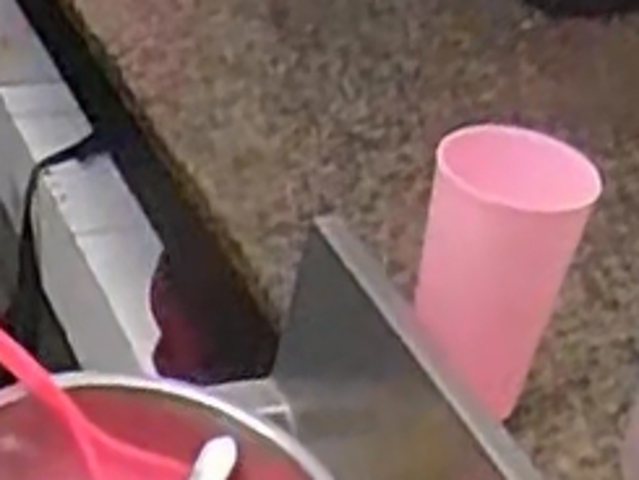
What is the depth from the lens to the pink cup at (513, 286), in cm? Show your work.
Edge pixels: (571, 145), (473, 394)
Actual size across the view ≈ 13.8 cm
Size in pixels = √((571 − 473)² + (394 − 145)²) = 268 px
Focal length ≈ 1580 px
Depth = focal length × actual size ÷ size in pixels = 1580 × 13.8 ÷ 268 = 81.4 cm
